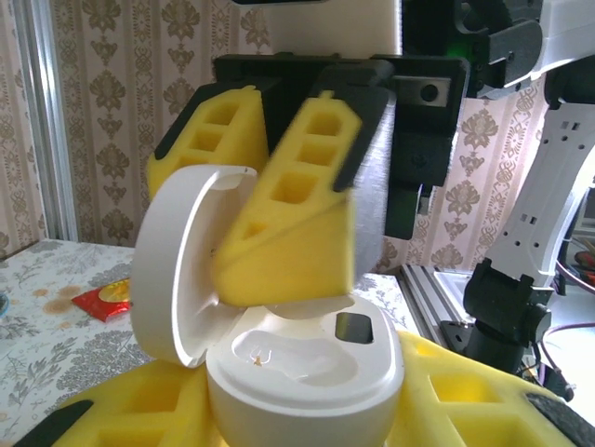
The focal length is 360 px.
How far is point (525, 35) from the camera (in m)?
0.20
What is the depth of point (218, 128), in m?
0.11
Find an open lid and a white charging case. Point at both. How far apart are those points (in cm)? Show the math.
Open lid: pixel (172, 270), depth ≈ 5.9 cm
White charging case: pixel (316, 377), depth ≈ 6.4 cm
Difference across the image ≈ 3.1 cm
Depth difference = 6.4 - 5.9 = 0.5 cm
Straight-line distance = sqrt(difference across the image^2 + depth difference^2) = sqrt(3.1^2 + 0.5^2) = 3.1 cm
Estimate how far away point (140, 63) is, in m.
0.66
